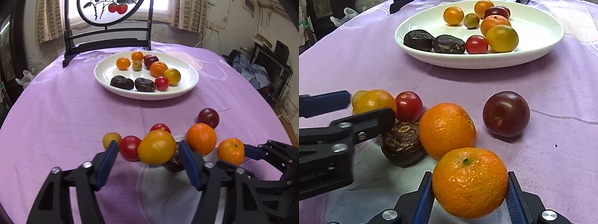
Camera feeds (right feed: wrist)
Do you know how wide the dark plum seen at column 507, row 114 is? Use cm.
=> Close to 3.8 cm.
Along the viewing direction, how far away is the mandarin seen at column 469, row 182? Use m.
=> The camera is 0.097 m from the mandarin seen at column 469, row 182.
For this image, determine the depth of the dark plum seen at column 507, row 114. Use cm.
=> 15.5 cm, roughly.
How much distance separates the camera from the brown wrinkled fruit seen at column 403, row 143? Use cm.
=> 15.0 cm.
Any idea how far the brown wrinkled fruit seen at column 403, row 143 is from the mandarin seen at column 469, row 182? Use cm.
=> Estimated: 7.5 cm.
